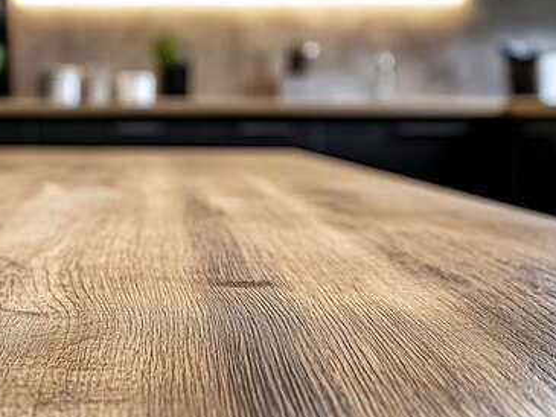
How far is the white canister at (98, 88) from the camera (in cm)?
379.9
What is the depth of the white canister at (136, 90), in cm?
371.1
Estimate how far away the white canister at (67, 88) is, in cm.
376.0
